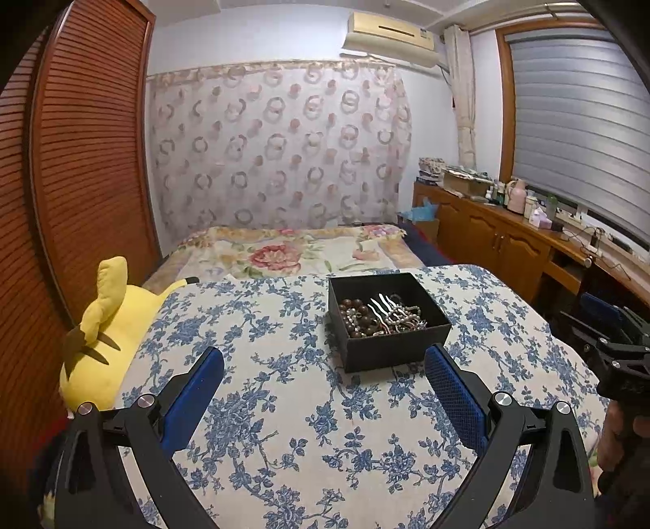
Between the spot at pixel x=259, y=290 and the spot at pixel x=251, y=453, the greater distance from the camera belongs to the spot at pixel x=259, y=290.
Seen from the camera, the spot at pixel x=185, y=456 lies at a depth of 17 cm.
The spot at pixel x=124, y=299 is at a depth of 48 cm.
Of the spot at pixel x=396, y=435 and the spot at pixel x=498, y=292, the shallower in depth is the spot at pixel x=396, y=435.
